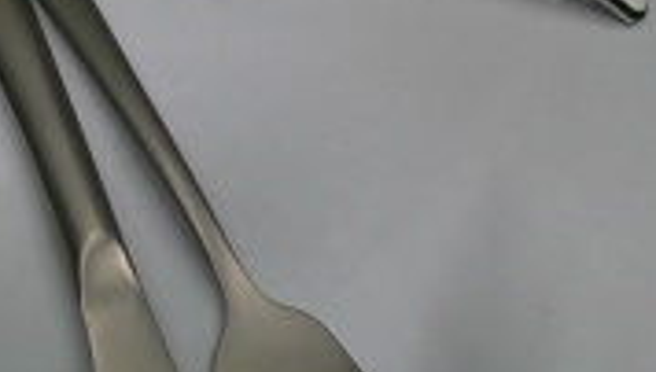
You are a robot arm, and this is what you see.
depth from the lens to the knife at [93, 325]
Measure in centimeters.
13.6 cm.
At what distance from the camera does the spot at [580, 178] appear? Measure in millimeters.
176 mm.
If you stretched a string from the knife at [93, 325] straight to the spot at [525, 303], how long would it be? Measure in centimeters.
7.9 cm.
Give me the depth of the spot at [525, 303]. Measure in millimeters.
156 mm.
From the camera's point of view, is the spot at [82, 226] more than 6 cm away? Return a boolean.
True
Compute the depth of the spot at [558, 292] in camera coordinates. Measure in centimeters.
15.8 cm.
